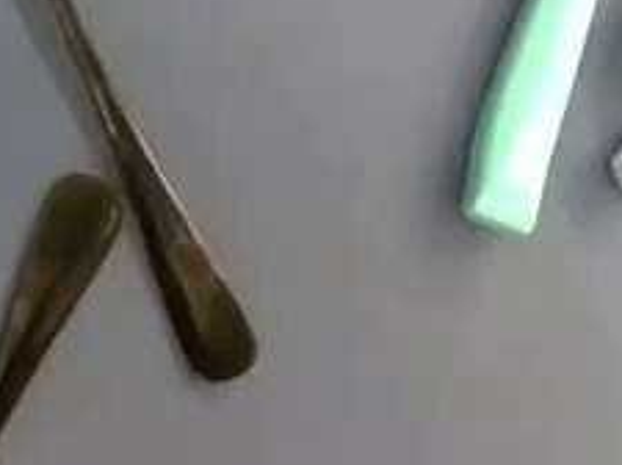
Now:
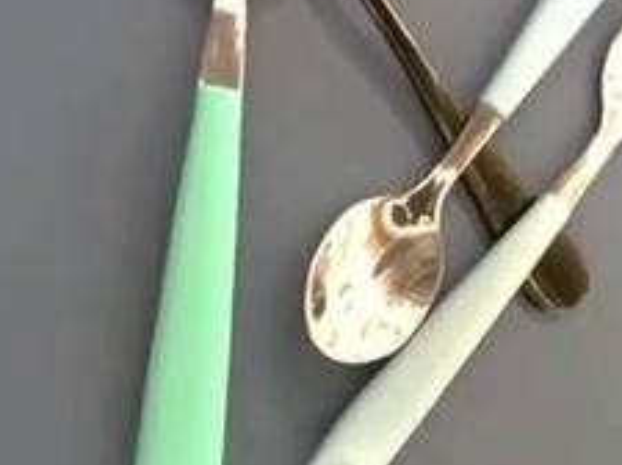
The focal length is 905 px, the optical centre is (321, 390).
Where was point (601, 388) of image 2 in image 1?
out of view
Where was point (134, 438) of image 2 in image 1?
[478, 91]
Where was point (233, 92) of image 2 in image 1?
out of view
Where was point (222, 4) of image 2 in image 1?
out of view
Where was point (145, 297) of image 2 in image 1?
out of view
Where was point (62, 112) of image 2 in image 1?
out of view
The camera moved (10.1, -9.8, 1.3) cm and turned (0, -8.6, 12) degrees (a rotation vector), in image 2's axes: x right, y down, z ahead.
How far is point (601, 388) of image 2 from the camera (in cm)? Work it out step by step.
Same point in image 1: out of view, so can't triangulate
Estimated depth: about 23.0 cm
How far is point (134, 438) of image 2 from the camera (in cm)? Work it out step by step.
Same point in image 1: (478, 91)
Lens distortion: small
Corrected for the turn = (478, 91) rotated by (0, 8.6, -12) degrees = (553, 40)
Shift in x = 553 - 134 = 419 px
Pixels from centre = 553 - 321 = 232 px
Depth = (focal length * move right - pixels from centre * move ahead) / shift = (905 * 10.1 - 232 * 1.3) / 419 = (9140.5 - 301.6) / 419 = 8838.9 / 419 = 21.1 cm
